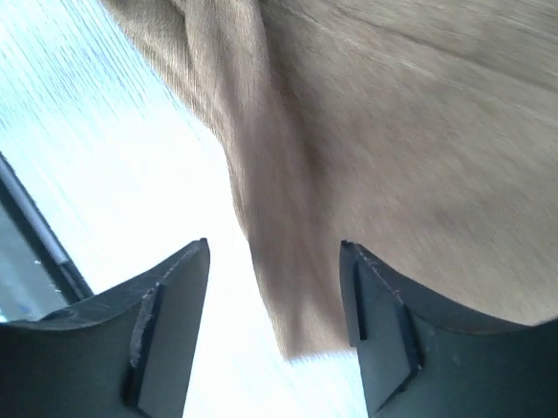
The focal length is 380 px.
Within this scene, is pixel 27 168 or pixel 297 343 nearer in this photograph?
pixel 297 343

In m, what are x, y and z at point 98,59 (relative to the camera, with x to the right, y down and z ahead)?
(-0.101, -0.084, 0.208)

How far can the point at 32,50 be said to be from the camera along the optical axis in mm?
227

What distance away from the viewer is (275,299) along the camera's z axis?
192 mm

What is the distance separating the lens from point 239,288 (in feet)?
0.74

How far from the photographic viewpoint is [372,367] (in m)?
0.11

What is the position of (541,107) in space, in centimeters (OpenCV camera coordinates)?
(9.4, -3.6, 13.1)

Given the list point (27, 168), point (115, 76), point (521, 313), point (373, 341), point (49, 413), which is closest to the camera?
point (49, 413)

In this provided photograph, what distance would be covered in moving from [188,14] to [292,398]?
22.4cm

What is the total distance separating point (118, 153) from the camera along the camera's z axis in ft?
0.75

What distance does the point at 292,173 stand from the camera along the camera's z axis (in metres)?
0.17

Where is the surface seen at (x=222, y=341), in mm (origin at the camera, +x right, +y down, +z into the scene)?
(-38, 88, 249)

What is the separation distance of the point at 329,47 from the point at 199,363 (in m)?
0.23

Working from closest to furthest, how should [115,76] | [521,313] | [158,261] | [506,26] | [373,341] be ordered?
[373,341] < [506,26] < [521,313] < [115,76] < [158,261]

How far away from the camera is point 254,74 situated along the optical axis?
0.449ft

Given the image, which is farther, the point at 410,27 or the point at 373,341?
the point at 410,27

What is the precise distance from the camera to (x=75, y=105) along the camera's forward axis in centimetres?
22.8

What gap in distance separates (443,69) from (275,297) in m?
0.13

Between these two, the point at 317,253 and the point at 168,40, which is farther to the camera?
the point at 317,253

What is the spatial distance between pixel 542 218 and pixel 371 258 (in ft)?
0.25

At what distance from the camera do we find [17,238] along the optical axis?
30.8cm

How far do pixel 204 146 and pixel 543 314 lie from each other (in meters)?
0.17

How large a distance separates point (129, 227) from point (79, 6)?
5.17 inches
